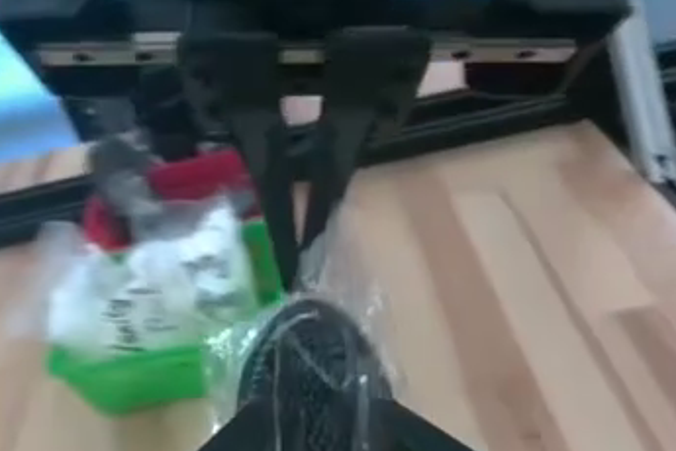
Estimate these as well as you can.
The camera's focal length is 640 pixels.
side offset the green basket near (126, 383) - 102 mm left.
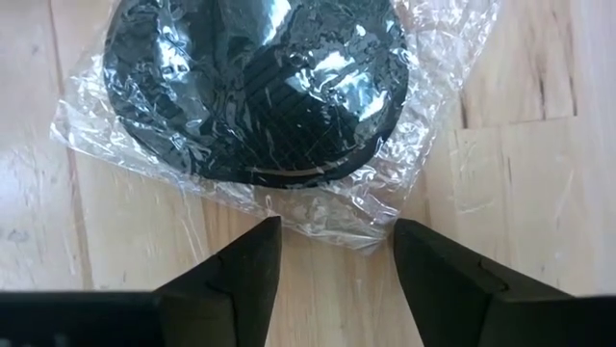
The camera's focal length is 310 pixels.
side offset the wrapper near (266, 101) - 23 mm left.
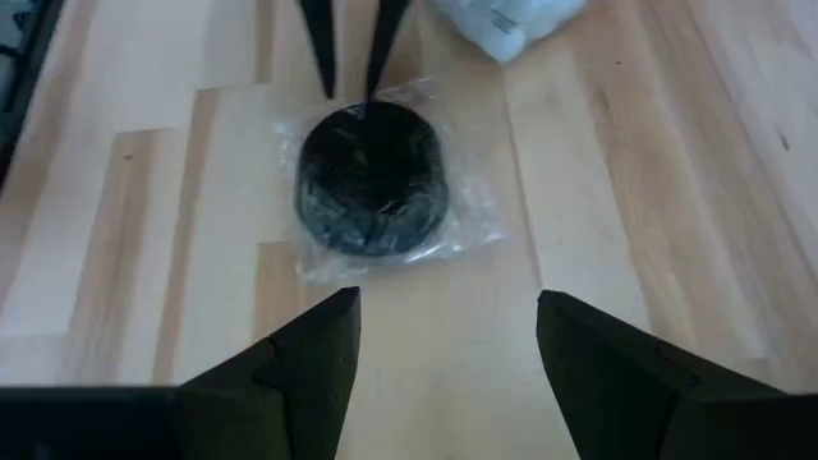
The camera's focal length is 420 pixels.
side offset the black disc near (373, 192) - 28 mm left.
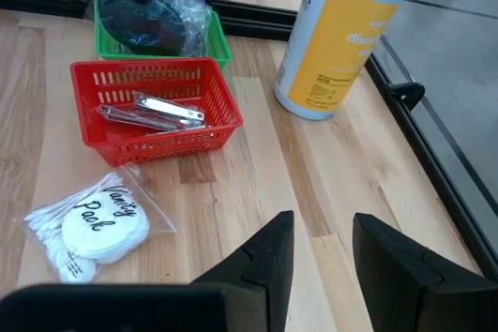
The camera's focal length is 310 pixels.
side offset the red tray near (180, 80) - 155 mm left.
